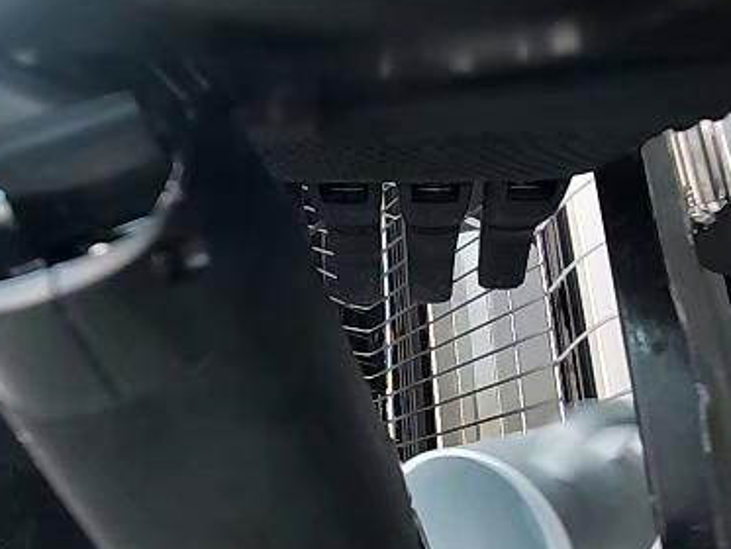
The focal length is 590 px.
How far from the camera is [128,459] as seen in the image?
48 millimetres

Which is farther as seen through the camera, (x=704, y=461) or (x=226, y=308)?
(x=704, y=461)

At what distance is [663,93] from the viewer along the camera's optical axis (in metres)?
0.055

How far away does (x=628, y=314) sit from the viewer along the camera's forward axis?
10.4 cm

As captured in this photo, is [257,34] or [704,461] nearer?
[257,34]

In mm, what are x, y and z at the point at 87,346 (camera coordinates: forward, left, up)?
(44, 20, -5)

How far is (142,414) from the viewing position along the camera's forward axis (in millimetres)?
47

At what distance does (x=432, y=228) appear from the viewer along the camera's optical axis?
5.29 inches

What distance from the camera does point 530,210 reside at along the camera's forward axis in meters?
0.119

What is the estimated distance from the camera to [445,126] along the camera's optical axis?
59 millimetres

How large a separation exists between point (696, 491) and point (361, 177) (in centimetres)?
6.9

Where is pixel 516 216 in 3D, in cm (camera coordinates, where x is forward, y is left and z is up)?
(12.3, -3.1, 1.1)

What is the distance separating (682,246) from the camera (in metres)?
0.108

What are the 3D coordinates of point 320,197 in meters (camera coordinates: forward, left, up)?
(0.122, 0.009, 0.015)

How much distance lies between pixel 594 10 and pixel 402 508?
0.052 metres

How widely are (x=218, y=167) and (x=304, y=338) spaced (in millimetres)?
16

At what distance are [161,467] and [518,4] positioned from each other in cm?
4.6

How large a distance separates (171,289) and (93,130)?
1.4 cm

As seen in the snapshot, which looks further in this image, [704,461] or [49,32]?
[704,461]

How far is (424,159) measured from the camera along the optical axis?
75 millimetres
